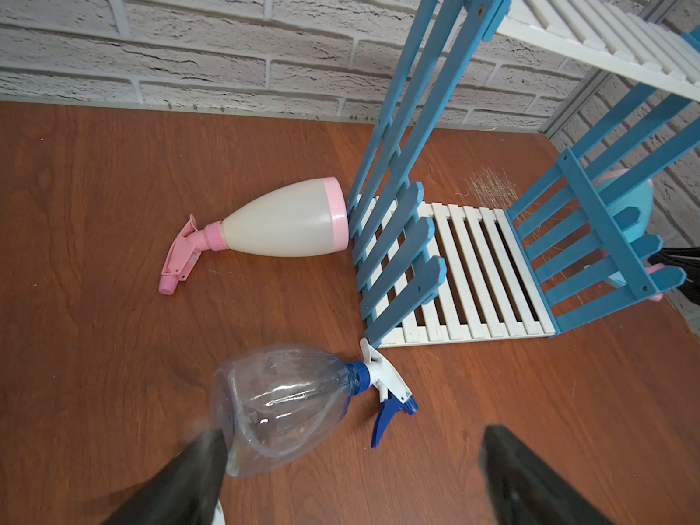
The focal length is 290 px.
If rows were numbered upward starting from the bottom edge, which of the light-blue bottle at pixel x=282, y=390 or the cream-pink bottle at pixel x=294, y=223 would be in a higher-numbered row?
the cream-pink bottle
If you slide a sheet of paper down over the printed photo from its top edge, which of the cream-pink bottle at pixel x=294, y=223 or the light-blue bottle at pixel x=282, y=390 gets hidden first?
the cream-pink bottle
